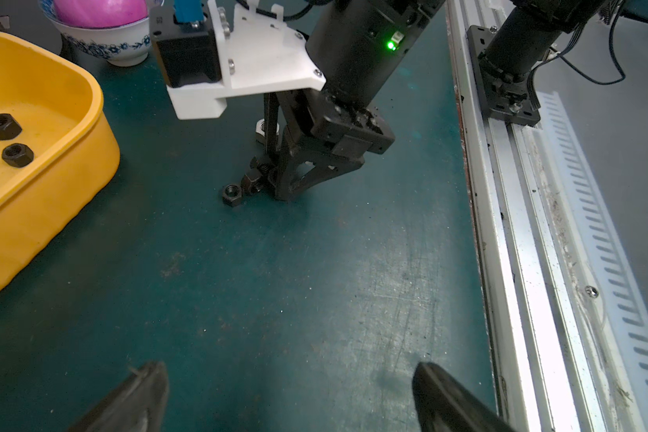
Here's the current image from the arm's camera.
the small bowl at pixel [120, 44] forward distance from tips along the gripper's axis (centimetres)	25
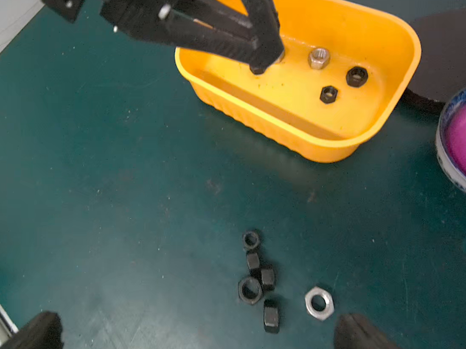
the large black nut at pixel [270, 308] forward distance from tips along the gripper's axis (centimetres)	12
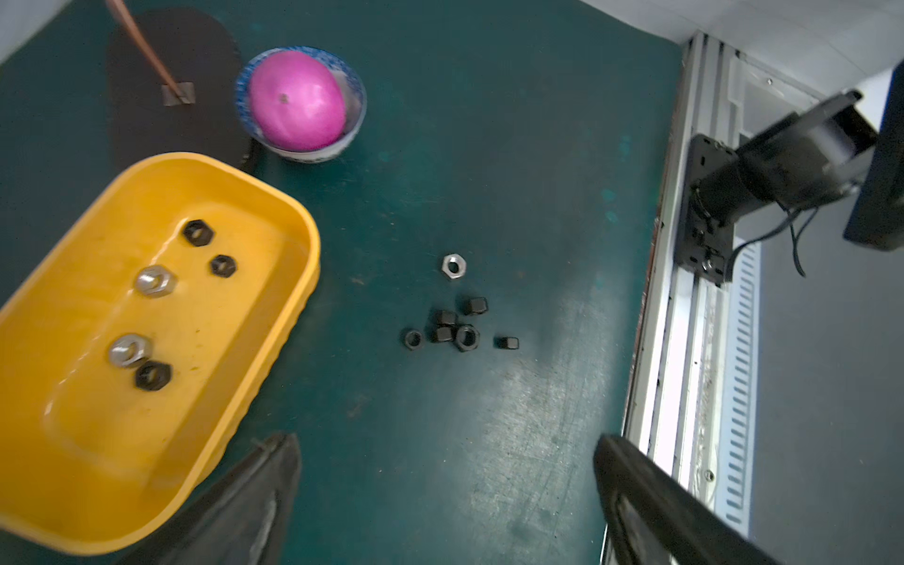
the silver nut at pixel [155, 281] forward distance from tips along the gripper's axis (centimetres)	18
